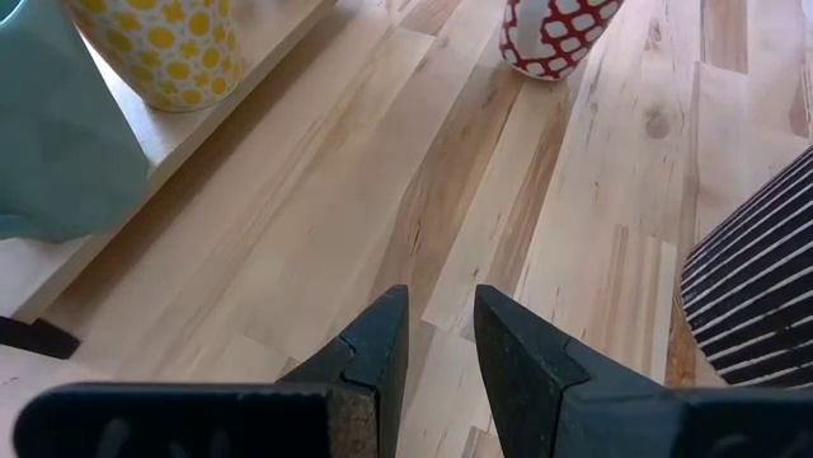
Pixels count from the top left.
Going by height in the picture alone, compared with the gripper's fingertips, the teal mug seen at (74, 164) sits higher.
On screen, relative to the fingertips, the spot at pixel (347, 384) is lower.
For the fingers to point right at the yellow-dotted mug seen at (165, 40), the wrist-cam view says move up.
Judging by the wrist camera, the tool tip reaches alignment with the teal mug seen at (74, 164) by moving up.
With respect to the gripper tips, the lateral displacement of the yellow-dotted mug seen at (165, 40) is 13.0 centimeters left.
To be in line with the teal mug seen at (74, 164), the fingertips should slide 15.2 centimeters left.
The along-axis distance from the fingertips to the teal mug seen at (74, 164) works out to 7.5 centimeters.
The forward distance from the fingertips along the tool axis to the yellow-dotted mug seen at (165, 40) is 12.3 centimeters.
